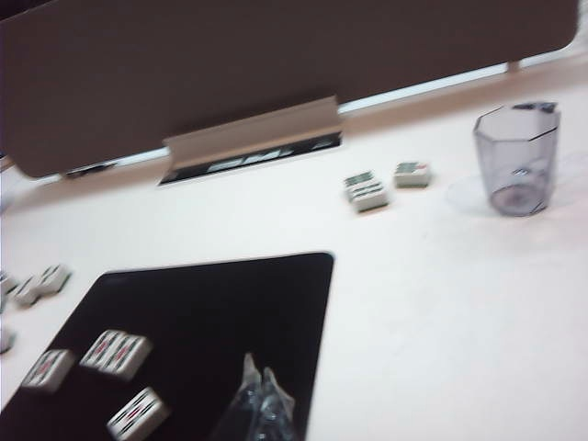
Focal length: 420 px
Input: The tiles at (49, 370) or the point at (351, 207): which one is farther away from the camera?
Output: The point at (351, 207)
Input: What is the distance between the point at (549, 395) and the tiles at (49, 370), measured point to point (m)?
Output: 0.491 meters
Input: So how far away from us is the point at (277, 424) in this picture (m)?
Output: 0.077 meters
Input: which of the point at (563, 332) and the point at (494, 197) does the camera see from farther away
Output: The point at (494, 197)
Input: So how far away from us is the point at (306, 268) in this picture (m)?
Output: 0.502 meters
